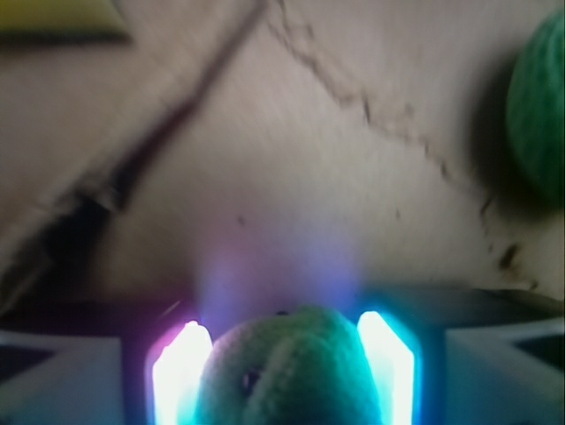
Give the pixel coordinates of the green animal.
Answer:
[286, 367]

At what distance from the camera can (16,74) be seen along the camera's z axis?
0.193 feet

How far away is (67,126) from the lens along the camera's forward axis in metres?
0.060

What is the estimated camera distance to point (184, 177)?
0.062m

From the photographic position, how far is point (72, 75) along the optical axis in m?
0.059
